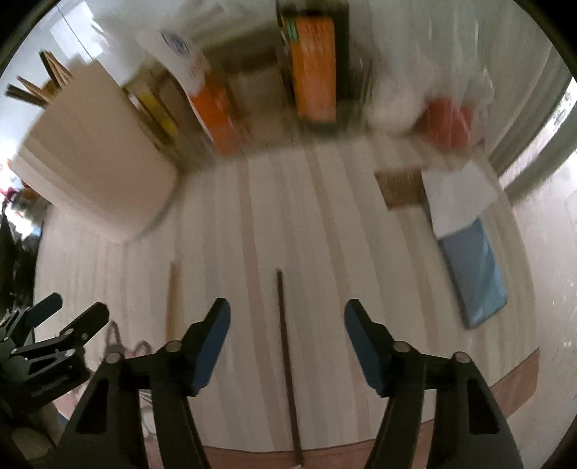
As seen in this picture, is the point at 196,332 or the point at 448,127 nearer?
the point at 196,332

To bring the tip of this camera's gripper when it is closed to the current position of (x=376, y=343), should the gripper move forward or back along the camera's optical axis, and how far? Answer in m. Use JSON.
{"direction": "back", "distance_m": 0.054}

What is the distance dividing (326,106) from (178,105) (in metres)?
0.173

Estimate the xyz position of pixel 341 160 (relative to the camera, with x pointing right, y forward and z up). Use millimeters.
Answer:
(69, 258, 107)

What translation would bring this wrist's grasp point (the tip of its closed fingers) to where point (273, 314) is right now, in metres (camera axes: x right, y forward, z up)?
(-0.014, 0.083, -0.031)

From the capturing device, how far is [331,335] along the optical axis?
199mm

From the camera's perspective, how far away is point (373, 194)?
238mm

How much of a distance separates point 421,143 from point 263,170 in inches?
8.98

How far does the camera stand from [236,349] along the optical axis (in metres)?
0.205

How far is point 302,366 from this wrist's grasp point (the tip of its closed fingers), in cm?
10.3

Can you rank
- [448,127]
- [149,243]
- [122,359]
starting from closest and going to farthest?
[122,359] < [448,127] < [149,243]

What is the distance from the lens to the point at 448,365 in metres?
0.061

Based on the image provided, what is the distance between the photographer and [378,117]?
0.696 ft

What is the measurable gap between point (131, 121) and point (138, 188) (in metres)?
0.082

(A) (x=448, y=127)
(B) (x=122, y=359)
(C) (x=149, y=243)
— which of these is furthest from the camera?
(C) (x=149, y=243)

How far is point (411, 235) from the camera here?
217 millimetres

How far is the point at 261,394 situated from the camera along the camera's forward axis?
0.186 m

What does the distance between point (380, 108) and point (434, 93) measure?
2.58 inches

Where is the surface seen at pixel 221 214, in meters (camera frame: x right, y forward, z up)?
(-0.077, 0.256, 0.038)

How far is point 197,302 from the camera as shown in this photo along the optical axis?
0.226 metres

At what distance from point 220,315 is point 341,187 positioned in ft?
0.663

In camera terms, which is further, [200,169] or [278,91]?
[200,169]

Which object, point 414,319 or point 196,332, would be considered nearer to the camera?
point 196,332

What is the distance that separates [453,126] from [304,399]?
1.127ft

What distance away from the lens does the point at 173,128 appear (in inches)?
8.48

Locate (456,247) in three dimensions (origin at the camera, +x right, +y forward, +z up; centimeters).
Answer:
(18.7, 19.2, -0.2)

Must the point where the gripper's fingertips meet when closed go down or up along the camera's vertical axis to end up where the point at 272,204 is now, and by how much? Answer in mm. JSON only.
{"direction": "up", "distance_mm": 83}
